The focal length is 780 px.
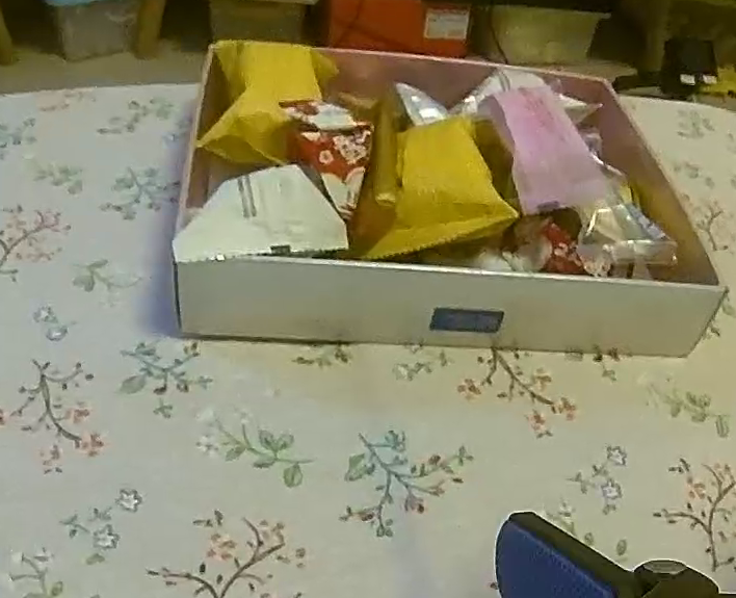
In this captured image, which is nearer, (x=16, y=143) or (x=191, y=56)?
(x=16, y=143)

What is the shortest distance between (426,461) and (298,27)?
3.230 ft

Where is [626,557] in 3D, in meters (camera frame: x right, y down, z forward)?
(0.102, 0.097, 0.277)

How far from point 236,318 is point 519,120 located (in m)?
0.163

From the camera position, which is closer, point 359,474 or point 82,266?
point 359,474

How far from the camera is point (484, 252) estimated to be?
0.361m

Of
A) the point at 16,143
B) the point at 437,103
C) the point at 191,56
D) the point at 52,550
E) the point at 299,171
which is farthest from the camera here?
the point at 191,56

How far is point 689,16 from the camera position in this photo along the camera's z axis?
1.264m

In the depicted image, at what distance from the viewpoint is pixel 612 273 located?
345 mm

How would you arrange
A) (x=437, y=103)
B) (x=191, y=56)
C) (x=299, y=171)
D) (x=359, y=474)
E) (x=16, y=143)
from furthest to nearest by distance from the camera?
1. (x=191, y=56)
2. (x=437, y=103)
3. (x=16, y=143)
4. (x=299, y=171)
5. (x=359, y=474)

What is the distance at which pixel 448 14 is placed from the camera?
3.743 ft

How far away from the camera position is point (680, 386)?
0.347 metres

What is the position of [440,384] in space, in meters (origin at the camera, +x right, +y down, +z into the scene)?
(0.031, 0.036, 0.327)

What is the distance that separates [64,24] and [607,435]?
105.8 cm

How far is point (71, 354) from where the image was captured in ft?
1.047

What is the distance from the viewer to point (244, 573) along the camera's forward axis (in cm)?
25.9

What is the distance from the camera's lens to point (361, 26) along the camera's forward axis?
1.133 m

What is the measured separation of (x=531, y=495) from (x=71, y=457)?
7.13 inches

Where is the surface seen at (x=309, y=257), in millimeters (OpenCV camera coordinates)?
(-24, -17, 321)

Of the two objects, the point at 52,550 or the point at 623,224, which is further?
the point at 623,224

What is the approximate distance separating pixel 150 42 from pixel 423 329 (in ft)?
3.133

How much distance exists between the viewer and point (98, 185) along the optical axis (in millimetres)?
403

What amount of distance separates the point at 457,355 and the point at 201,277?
0.117 metres
